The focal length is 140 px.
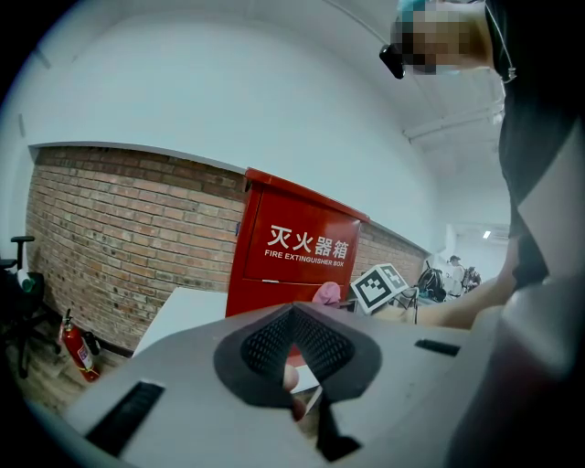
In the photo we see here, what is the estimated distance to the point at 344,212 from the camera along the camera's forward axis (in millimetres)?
348

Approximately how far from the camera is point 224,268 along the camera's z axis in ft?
2.38

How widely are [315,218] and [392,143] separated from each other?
1.66m

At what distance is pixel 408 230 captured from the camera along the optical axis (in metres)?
1.37

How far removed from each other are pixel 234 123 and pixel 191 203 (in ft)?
1.55

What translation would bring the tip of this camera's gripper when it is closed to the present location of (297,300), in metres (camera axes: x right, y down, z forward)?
(0.005, 0.109, 0.214)

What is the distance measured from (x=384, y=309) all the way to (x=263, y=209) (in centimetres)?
30.6

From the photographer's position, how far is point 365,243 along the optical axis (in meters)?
1.20

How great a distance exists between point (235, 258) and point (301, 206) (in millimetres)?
178

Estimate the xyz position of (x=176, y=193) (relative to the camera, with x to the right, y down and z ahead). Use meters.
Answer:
(-0.608, -0.218, 0.591)

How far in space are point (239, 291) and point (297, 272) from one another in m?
0.13

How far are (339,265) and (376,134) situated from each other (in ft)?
4.61

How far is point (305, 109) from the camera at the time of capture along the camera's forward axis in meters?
0.72

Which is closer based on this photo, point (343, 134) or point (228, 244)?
point (228, 244)

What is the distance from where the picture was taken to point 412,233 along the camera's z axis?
1.45 m

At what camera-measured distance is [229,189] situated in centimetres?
70.8

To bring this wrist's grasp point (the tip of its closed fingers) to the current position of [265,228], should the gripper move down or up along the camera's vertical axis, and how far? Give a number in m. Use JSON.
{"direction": "up", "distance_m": 0.065}

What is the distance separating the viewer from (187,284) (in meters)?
0.64

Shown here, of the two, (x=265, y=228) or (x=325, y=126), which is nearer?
(x=265, y=228)

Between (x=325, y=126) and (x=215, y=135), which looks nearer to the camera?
(x=215, y=135)

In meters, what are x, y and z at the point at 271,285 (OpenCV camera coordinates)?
(-0.047, 0.113, 0.293)

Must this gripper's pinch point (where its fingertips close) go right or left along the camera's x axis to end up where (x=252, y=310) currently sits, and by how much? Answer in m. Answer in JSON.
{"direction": "left", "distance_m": 0.095}

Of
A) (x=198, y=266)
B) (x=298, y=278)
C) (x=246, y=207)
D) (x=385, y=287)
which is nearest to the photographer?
(x=385, y=287)

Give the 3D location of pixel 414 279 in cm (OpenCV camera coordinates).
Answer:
(218.4, 80.2, 194.6)

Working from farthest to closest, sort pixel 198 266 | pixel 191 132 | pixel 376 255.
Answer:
pixel 376 255, pixel 198 266, pixel 191 132

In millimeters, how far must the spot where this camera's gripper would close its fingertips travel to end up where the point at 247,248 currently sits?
189

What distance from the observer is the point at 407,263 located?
5.585ft
